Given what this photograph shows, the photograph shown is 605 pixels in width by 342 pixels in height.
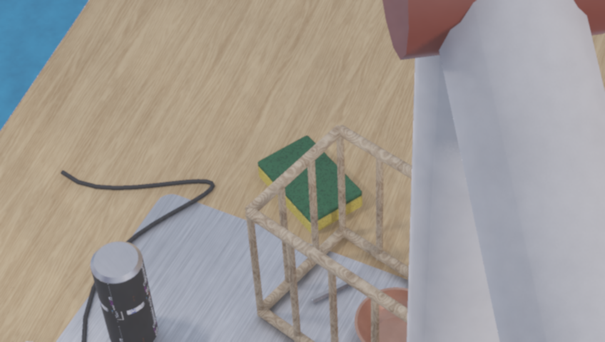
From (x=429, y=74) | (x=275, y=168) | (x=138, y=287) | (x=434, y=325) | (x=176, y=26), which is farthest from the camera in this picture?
(x=176, y=26)

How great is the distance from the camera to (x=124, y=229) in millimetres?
1531

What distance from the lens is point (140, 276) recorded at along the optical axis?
1337 mm

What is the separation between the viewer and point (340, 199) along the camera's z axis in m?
1.458

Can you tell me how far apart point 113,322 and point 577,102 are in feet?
2.734

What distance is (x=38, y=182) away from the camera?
5.196ft

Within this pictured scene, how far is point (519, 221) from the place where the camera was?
0.625 meters

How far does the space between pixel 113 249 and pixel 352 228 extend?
0.306m

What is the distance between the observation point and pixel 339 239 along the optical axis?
4.909ft

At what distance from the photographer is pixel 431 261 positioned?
845 millimetres

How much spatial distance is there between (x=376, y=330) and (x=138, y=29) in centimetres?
65.0

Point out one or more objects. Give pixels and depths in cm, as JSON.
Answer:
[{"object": "can", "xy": [124, 293], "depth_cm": 133.4}, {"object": "sponge", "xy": [300, 186], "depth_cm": 152.8}]

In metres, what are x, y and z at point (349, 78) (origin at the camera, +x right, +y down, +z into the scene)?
(0.059, -0.117, 1.675)

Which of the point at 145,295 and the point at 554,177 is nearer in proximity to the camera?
the point at 554,177

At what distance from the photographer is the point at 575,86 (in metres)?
0.638

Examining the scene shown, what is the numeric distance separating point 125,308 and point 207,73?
0.433 m

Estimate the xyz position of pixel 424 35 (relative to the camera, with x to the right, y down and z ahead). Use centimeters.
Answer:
(6.1, -6.7, 66.2)

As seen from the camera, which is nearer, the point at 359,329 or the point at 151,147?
the point at 359,329
